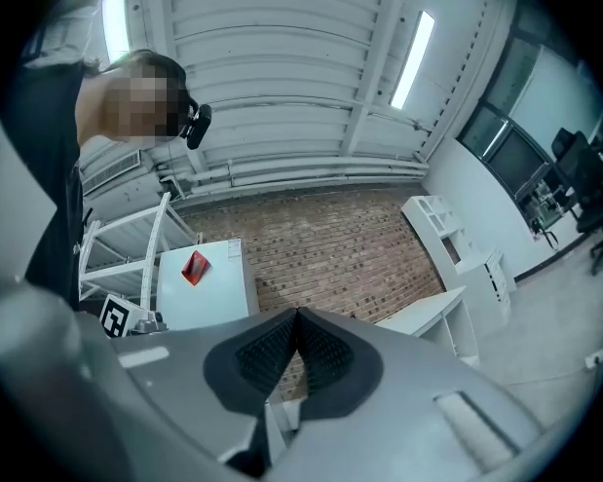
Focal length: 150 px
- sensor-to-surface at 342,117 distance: 5.1 feet
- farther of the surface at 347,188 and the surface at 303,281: the surface at 347,188
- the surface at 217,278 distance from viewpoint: 2.3 feet
